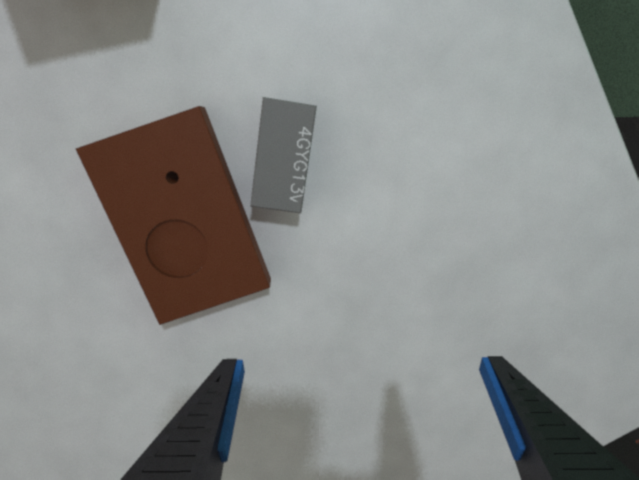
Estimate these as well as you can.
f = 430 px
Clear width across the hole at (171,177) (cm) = 0.6
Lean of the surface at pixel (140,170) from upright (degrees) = 90
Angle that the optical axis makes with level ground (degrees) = 75
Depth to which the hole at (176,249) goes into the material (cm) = 0.3
